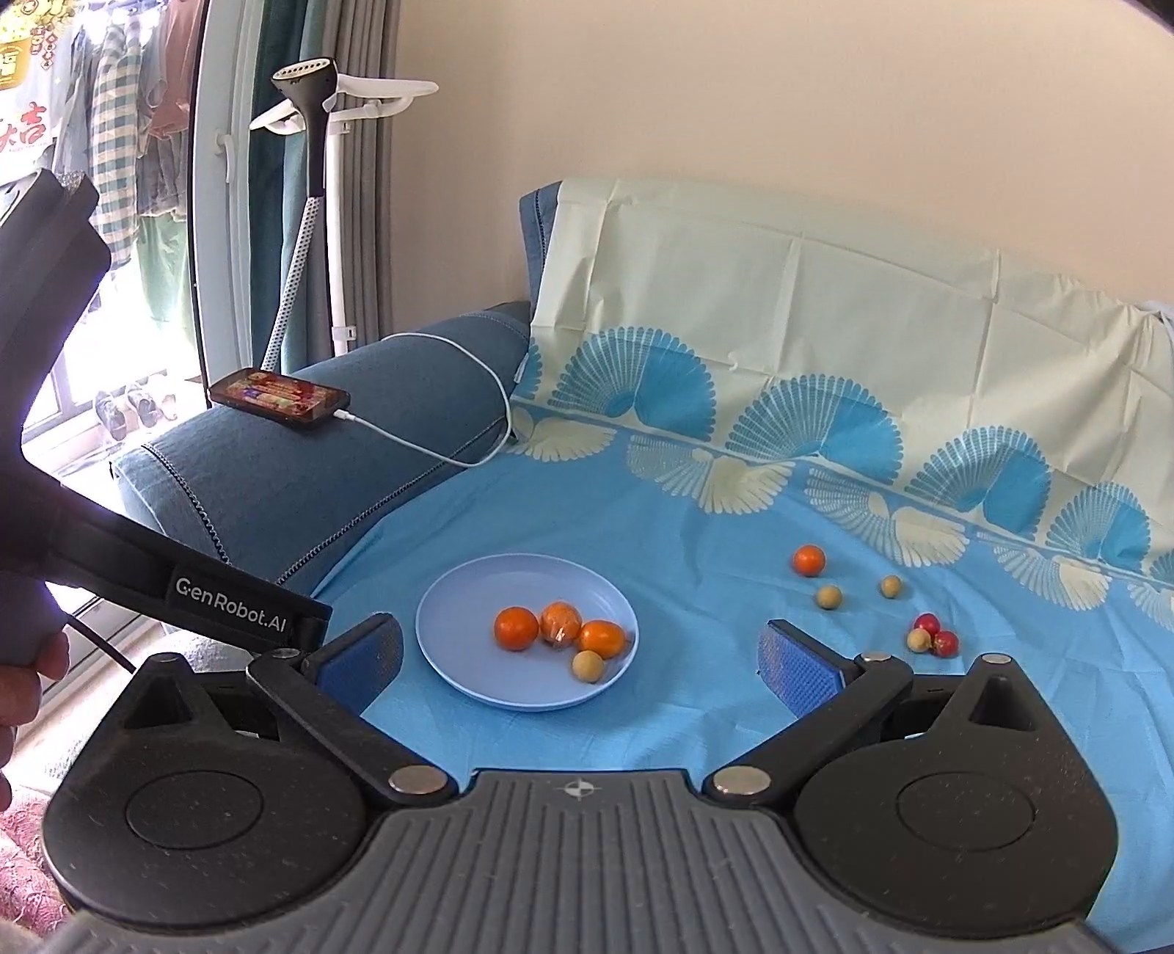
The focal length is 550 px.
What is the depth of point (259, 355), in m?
1.038
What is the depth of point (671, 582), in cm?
59.0
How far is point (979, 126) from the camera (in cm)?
60.0
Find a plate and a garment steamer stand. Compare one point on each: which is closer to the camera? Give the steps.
Plate: at (458, 610), depth ≈ 50.6 cm
Garment steamer stand: at (385, 97), depth ≈ 71.3 cm
Comparison: 50.6 < 71.3
Closer: plate
